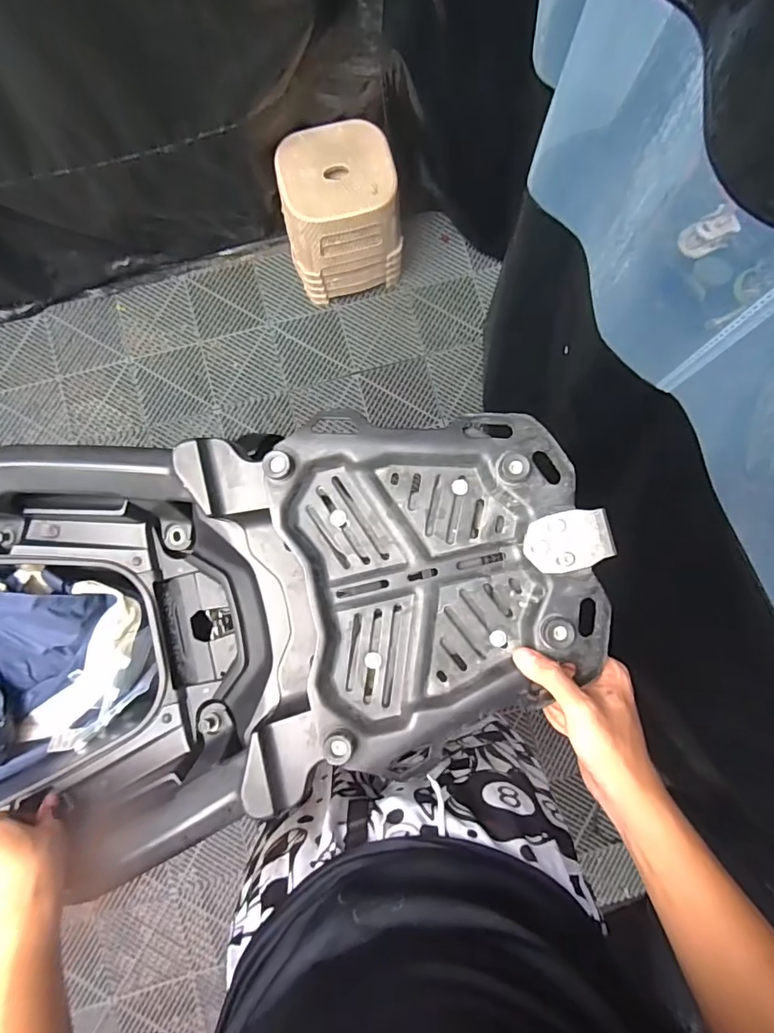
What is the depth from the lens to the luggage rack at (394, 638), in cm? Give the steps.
Opposite edges: (265, 619), (615, 546)
Actual span across the line of sight ≈ 29.7 cm
Span in the image = sqrt((615 - 265)^2 + (619 - 546)^2) = 358 px
Focal length ≈ 500 px
Depth = focal length * actual span / span in the image = 500 * 29.7 / 358 = 41.5 cm
